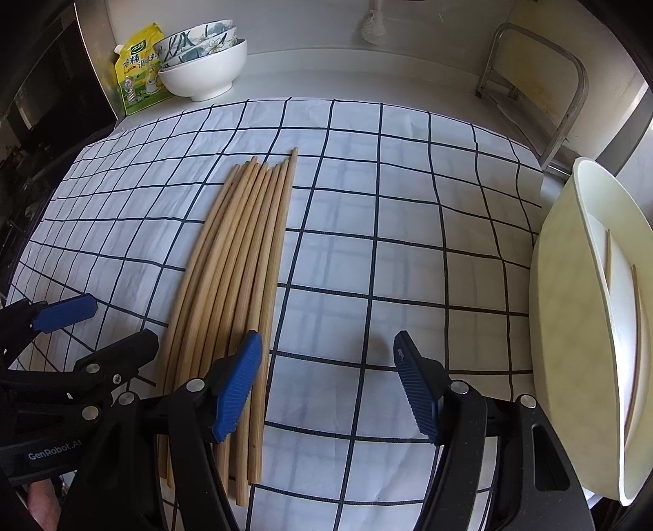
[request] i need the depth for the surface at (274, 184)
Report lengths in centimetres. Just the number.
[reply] 17.2
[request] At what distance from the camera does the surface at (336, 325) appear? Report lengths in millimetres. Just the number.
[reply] 133
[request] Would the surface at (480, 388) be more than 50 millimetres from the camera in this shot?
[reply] yes
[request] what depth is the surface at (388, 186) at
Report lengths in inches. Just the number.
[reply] 6.9
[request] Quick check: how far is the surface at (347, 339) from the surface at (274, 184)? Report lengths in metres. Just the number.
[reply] 0.120
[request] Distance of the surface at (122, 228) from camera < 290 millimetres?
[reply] yes
